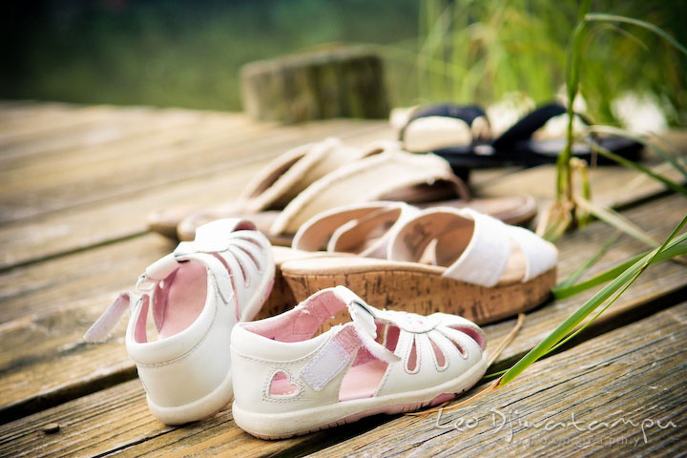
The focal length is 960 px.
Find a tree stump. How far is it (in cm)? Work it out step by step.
Pixel: (315, 86)
Opposite edges: (242, 90), (384, 82)
Span in pixels = sqrt((384 - 242)^2 + (90 - 82)^2) = 142 px
True span ≈ 21.2 cm
Depth = focal length * true span / span in pixels = 960 * 21.2 / 142 = 143.3 cm
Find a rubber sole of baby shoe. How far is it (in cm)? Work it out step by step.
Pixel: (352, 408)
Opposite edges: (243, 429), (486, 370)
Span in pixels = sqrt((486 - 243)^2 + (429 - 370)^2) = 250 px
True span ≈ 14.0 cm
Depth = focal length * true span / span in pixels = 960 * 14.0 / 250 = 53.8 cm
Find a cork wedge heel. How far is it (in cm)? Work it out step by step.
Pixel: (427, 261)
Opposite edges: (282, 263), (555, 271)
Span in pixels = sqrt((555 - 282)^2 + (271 - 263)^2) = 273 px
True span ≈ 18.2 cm
Depth = focal length * true span / span in pixels = 960 * 18.2 / 273 = 64.0 cm
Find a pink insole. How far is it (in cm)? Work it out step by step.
Pixel: (184, 299)
Opposite edges: (168, 336), (198, 262)
Span in pixels = sqrt((198 - 168)^2 + (336 - 262)^2) = 80 px
True span ≈ 5.2 cm
Depth = focal length * true span / span in pixels = 960 * 5.2 / 80 = 62.4 cm
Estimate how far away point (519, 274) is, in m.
0.65
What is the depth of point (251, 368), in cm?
52.8
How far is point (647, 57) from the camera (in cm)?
106.9
